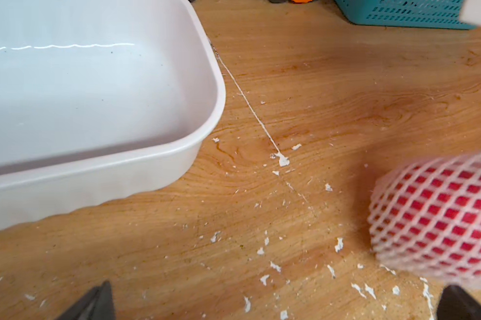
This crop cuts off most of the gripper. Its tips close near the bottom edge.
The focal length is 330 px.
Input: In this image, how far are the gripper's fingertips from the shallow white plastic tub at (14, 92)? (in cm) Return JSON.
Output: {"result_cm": 24.2}
